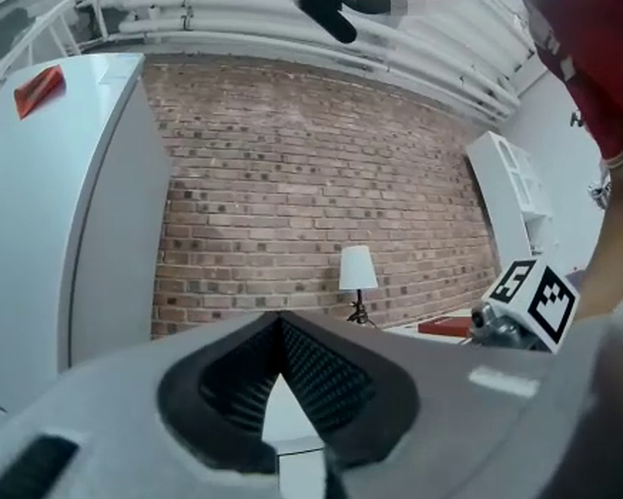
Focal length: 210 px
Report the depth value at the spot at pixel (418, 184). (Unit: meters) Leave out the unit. 1.322
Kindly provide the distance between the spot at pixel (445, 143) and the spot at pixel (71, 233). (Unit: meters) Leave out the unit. 2.187
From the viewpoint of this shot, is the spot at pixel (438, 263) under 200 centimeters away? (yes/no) yes
